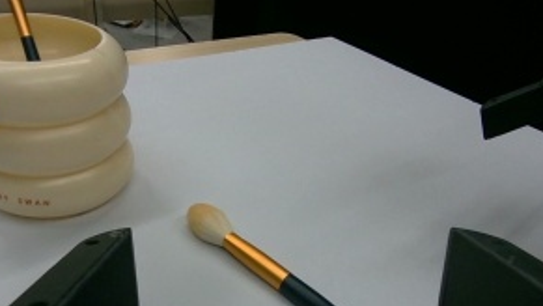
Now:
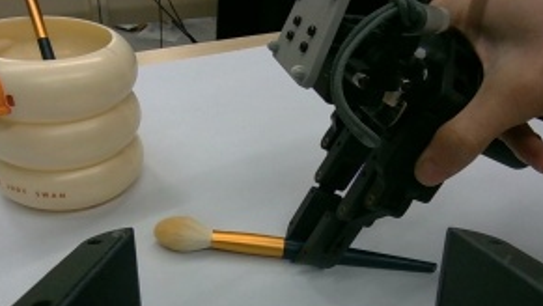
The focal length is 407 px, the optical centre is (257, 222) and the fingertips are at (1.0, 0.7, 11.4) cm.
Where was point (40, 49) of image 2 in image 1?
[24, 49]
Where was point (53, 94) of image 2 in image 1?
[37, 97]
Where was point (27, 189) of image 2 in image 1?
[8, 196]
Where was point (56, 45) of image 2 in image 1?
[42, 45]
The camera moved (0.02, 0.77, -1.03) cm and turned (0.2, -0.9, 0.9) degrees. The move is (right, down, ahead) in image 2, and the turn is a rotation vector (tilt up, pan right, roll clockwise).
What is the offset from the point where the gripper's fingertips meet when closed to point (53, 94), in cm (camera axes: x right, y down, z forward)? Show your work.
In image 1: (37, 97)
Lens distortion: small
Corrected for the turn = (37, 97) rotated by (-0.2, 0.9, -0.9) degrees = (44, 103)
Disparity in x = 44 - 53 = -9 px, too small to triangulate
Depth by eye ≈ 21.4 cm
Right of the camera = (x - centre x) · depth / focal length = (53 - 257) · 21.4 / 407 = -10.7 cm
Down from the camera = (y - centre y) · depth / focal length = (94 - 222) · 21.4 / 407 = -6.7 cm
From the fingertips = (right, down, depth) - fingertips = (-10.7, -6.7, 21.4) - (1.0, 0.7, 11.4) = (-11.7, -7.4, 10.0) cm
Would the fingertips close on that exact spot? no
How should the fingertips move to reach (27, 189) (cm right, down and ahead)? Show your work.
In image 1: (8, 196)
Lens distortion: small
Corrected for the turn = (8, 196) rotated by (-0.2, 0.9, -0.9) degrees = (16, 201)
Disparity in y = 201 - 189 = 12 px
Pixels from centre = 201 - 222 = -21 px
Depth = (focal length · move down - pixels from centre · move ahead) / disparity = (407 · 0.77 - (-21) · (-1.03)) / 12 = (313.39 - 21.63) / 12 = 291.76 / 12 = 24.3 cm
Right of the camera = (x - centre x) · depth / focal length = (27 - 257) · 24.3 / 407 = -13.7 cm
Down from the camera = (y - centre y) · depth / focal length = (189 - 222) · 24.3 / 407 = -2.0 cm
From the fingertips = (right, down, depth) - fingertips = (-13.7, -2.0, 24.3) - (1.0, 0.7, 11.4) = (-14.7, -2.7, 12.9) cm
Would the fingertips close on that exact spot? no
